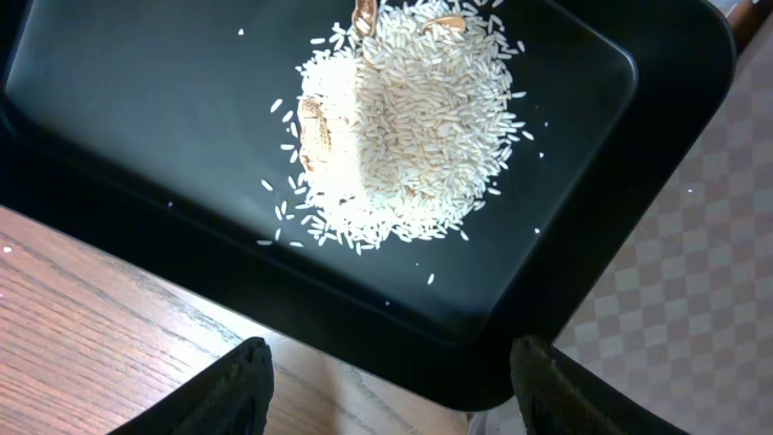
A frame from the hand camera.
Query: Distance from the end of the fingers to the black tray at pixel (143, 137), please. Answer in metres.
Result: 0.154 metres
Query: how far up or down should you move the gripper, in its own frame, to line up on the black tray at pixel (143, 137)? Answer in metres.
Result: 0.028 metres up
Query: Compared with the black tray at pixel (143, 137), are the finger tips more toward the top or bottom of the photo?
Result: bottom
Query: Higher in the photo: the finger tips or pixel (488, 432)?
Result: the finger tips
